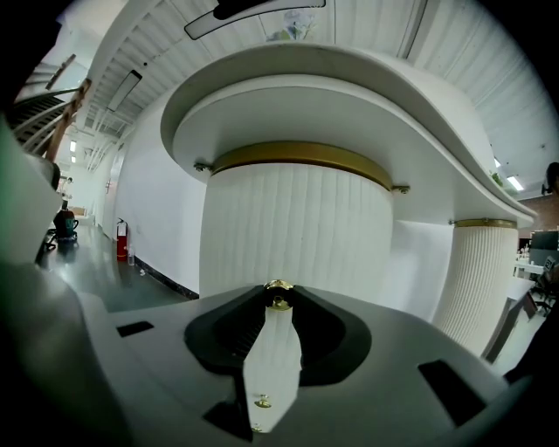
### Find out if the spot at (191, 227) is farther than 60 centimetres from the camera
Yes

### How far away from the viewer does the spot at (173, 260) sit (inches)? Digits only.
33.2

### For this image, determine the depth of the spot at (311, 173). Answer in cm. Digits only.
11.8

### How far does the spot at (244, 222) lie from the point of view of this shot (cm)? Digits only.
11.9

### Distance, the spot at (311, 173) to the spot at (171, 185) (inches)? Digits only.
46.7

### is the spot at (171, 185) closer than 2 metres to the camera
Yes

